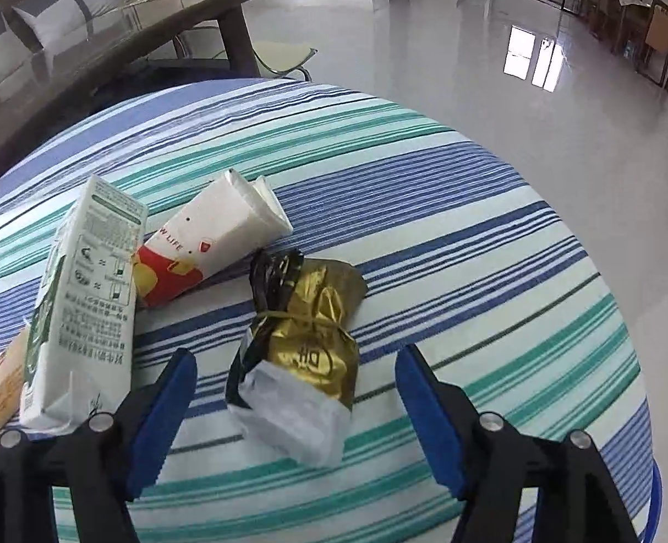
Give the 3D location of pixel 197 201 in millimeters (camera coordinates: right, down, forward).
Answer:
(-50, -26, 117)

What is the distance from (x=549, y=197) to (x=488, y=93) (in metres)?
0.596

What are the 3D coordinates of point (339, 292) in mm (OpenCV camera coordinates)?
(2, 8, 136)

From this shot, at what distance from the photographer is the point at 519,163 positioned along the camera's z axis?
0.919 metres

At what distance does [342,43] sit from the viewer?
55.57 inches

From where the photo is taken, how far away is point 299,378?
0.104m

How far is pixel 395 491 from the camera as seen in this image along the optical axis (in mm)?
109

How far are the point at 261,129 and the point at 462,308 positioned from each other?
184 mm

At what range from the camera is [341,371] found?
0.110 m

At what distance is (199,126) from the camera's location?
0.240 metres

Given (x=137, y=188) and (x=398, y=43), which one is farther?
(x=398, y=43)

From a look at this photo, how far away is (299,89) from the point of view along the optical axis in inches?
10.38

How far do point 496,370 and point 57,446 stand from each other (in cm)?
16.2

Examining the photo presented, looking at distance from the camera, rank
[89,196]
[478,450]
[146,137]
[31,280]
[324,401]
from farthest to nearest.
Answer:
[146,137] → [31,280] → [89,196] → [324,401] → [478,450]

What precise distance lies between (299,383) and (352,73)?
4.547 ft

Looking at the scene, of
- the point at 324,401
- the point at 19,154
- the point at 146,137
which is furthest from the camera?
the point at 19,154

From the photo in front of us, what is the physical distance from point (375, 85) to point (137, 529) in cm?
135.1

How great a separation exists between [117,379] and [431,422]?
111 mm

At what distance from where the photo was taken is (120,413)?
7.2 centimetres

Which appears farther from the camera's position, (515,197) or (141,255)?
(515,197)

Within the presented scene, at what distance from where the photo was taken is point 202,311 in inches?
5.98

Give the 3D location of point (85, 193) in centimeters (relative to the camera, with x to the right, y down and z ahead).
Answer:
(-11.7, -3.8, 12.6)

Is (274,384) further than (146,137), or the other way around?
(146,137)
